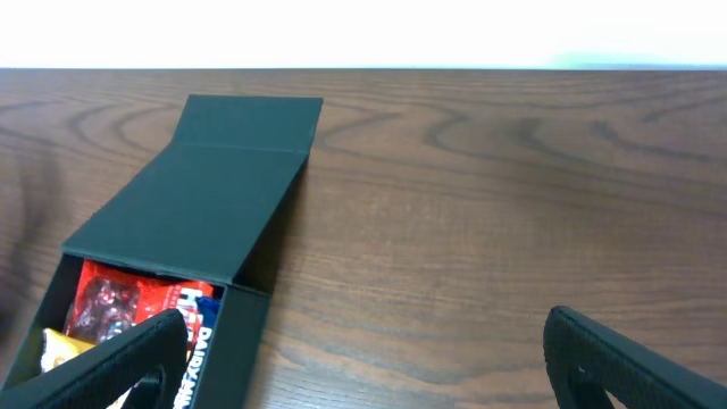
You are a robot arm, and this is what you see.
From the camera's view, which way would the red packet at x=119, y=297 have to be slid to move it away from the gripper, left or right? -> left
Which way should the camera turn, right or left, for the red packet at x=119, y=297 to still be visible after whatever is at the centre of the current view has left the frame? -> left
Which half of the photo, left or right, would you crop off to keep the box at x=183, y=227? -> right
